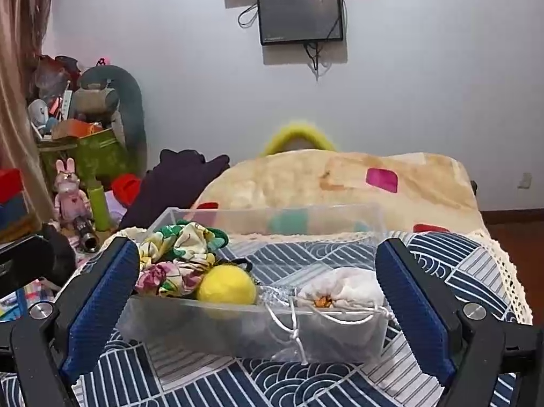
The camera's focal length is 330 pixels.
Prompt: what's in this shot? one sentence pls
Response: A two-fingered gripper is over a clear plastic bin holding a yellow ball, a patterned cloth bundle and a white drawstring pouch, on a table with a blue and white patterned cloth in a cluttered room.

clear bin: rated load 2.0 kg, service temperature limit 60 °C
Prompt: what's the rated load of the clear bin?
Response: The clear bin's rated load is 2.0 kg.

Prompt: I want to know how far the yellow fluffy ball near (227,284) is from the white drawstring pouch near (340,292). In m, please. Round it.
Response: 0.09 m.

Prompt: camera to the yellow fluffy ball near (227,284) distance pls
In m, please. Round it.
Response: 0.24 m.

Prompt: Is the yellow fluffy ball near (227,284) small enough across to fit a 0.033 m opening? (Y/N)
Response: N.

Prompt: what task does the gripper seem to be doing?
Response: Picking or placing items in a bin

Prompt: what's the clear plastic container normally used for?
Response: It's used for storing and organizing small items.

